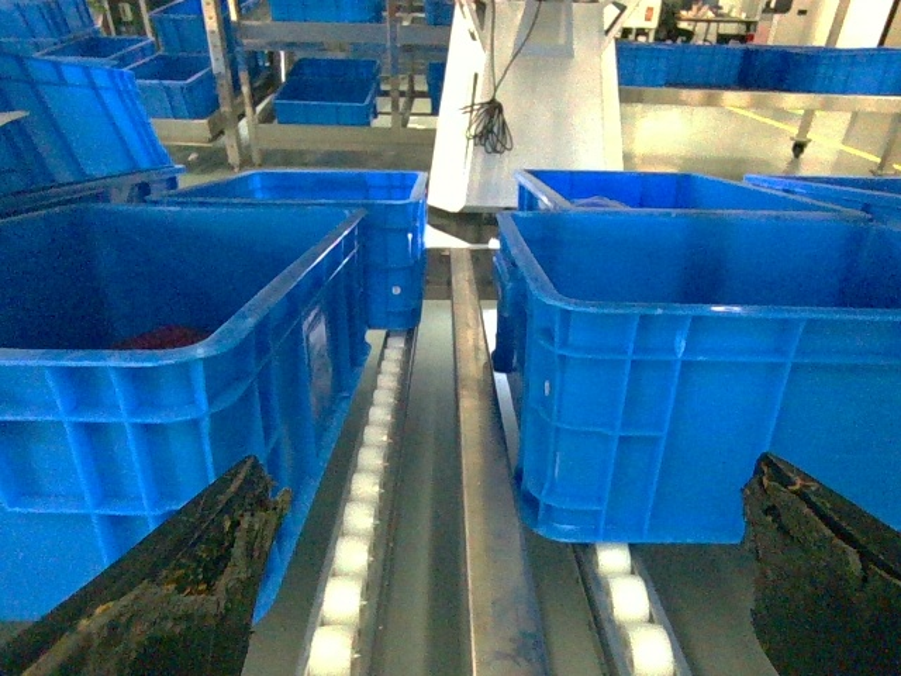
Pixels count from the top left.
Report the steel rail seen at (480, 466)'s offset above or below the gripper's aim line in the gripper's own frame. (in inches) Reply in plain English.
Shift 8 inches down.
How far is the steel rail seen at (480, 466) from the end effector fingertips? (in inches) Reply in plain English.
Close to 12 inches.
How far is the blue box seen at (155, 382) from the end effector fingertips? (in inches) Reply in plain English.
Close to 7 inches.
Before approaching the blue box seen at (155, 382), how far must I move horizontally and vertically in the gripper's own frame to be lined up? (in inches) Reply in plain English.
Shift 5 inches left and 2 inches down.
